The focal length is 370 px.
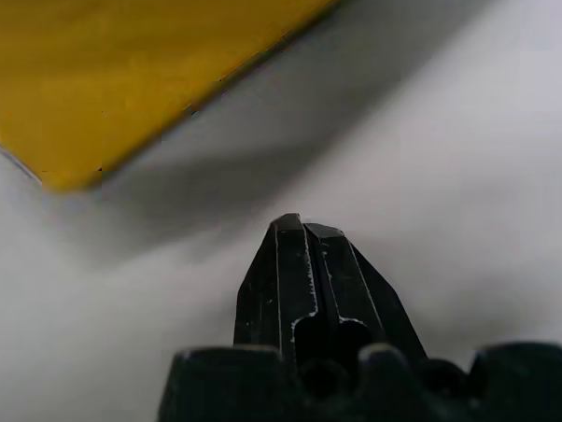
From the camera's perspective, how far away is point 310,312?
0.064 meters

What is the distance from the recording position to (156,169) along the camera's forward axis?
106mm

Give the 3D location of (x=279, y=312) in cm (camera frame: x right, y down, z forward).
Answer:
(0.0, 1.8, 6.5)

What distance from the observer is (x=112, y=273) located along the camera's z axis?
0.097 metres

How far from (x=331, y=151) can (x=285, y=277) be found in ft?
0.171

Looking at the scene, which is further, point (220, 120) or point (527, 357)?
point (220, 120)

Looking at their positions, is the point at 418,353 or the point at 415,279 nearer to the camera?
the point at 418,353

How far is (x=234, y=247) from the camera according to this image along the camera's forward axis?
9.7cm

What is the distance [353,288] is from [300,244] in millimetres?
23

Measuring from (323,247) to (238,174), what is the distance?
37 millimetres

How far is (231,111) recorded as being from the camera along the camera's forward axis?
0.115 m

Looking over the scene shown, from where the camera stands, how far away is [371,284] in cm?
7.2

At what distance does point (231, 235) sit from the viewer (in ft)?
0.325

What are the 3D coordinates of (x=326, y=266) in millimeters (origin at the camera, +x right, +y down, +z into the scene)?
(9, 12, 77)

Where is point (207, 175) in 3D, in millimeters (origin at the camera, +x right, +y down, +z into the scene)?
(-21, -10, 108)

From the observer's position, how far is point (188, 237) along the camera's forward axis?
0.330 ft

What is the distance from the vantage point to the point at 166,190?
0.345 ft

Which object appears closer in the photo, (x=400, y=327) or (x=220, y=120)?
(x=400, y=327)

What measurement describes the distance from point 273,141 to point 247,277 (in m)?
0.049
